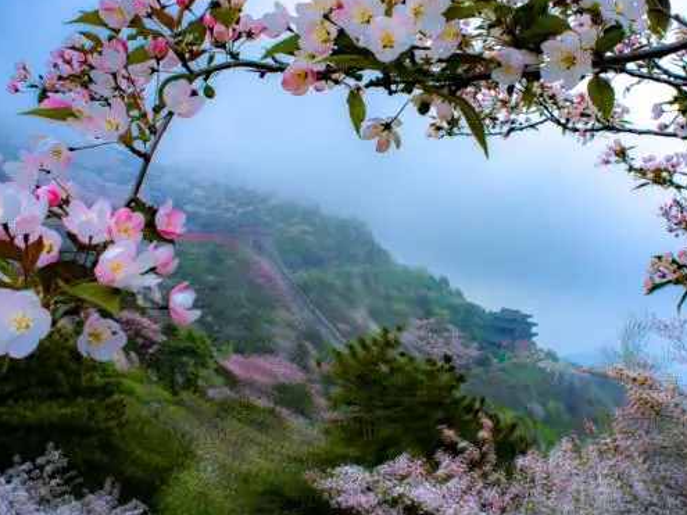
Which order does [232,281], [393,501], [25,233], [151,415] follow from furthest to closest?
[232,281]
[151,415]
[393,501]
[25,233]

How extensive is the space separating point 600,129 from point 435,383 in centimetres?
358

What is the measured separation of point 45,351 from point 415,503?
281 centimetres

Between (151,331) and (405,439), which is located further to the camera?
(151,331)

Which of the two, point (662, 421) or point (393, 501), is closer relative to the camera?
point (662, 421)

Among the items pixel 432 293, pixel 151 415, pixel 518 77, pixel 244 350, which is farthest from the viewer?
pixel 432 293

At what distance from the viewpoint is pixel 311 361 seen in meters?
12.5

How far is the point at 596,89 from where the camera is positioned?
2.37ft

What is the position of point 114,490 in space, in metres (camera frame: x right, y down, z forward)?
(-1.49, 1.53, 4.38)

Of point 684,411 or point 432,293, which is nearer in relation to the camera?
point 684,411

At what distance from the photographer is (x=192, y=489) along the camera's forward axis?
5.02 m

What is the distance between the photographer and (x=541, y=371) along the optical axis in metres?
17.4

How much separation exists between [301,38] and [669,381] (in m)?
3.51

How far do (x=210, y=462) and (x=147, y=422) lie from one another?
0.66m

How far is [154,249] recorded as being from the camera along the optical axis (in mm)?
636

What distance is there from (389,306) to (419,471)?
47.6 ft

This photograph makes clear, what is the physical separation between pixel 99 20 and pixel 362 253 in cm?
2132

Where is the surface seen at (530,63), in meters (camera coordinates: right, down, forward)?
(0.20, -0.21, 0.70)

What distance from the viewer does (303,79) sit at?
0.75m

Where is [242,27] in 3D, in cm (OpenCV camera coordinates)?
(-16, -36, 106)

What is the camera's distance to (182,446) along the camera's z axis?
18.9ft

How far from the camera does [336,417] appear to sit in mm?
6207

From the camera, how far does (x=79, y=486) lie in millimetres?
4578
